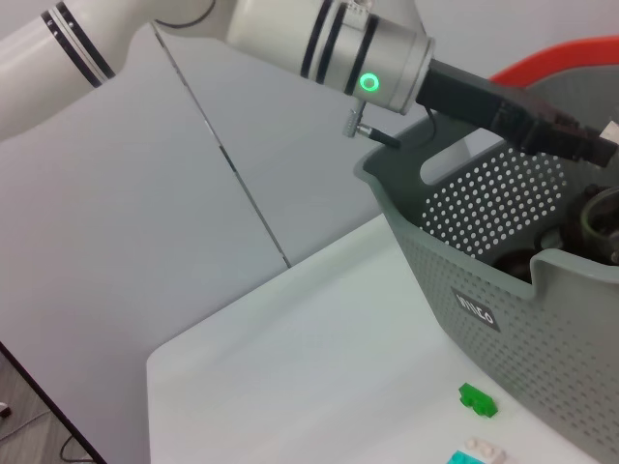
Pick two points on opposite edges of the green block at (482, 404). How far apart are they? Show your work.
Actual size ≈ 3.4 cm
Endpoints: (460, 389), (496, 414)
Size in pixels = √((496 − 460)² + (414 − 389)²) = 44 px
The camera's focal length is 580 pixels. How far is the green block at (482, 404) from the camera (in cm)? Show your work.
Depth = focal length × actual size / size in pixels = 580 × 3.4 / 44 = 44.8 cm
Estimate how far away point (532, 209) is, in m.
0.62
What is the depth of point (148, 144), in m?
0.77
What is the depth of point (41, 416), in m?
2.29
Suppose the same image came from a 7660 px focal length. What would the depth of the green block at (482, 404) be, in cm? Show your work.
Depth = focal length × actual size / size in pixels = 7660 × 3.4 / 44 = 591.9 cm
